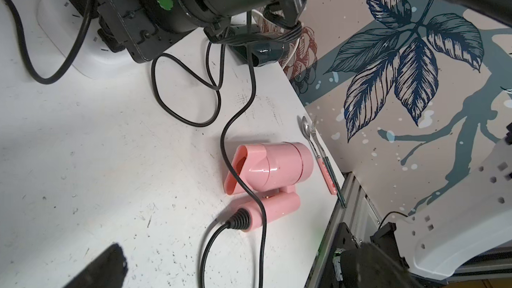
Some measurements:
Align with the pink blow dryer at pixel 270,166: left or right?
Relative to the gripper, the pink blow dryer at pixel 270,166 is on the right.

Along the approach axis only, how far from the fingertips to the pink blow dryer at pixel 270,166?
For the fingertips to be even with the pink blow dryer at pixel 270,166, the arm must advance 0.206 metres.

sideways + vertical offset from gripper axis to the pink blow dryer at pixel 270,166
The in-plane displacement from the gripper axis to the pink blow dryer at pixel 270,166 amounts to 0.043 metres to the right and 0.118 metres down.

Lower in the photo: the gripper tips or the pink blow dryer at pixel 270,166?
In the photo, the gripper tips appear lower than the pink blow dryer at pixel 270,166.

